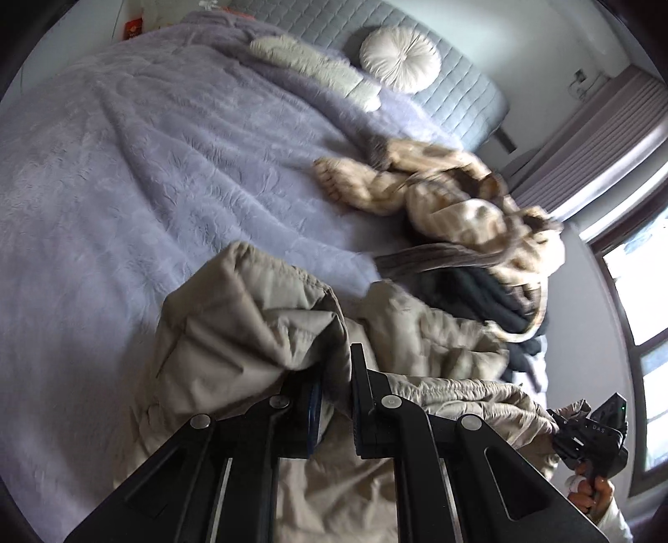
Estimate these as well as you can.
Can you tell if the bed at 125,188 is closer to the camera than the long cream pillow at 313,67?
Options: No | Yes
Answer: Yes
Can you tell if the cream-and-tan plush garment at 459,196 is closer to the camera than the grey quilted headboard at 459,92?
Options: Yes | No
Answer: Yes
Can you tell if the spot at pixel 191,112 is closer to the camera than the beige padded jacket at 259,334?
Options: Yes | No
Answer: No
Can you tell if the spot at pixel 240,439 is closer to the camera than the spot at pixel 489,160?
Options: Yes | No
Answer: Yes
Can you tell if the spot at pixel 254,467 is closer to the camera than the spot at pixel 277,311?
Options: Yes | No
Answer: Yes
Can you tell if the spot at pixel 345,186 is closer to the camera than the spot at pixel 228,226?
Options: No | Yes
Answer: No
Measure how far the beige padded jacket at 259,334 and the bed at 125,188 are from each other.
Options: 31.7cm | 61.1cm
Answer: 31.7cm
